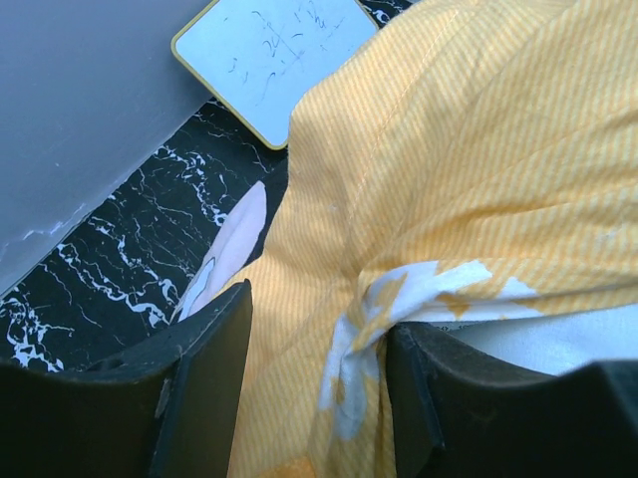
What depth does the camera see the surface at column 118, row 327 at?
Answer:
53.9 centimetres
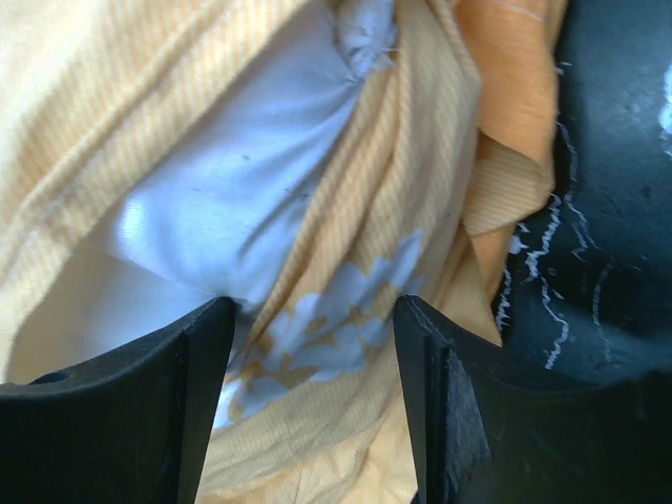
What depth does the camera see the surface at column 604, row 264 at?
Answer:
16.4 centimetres
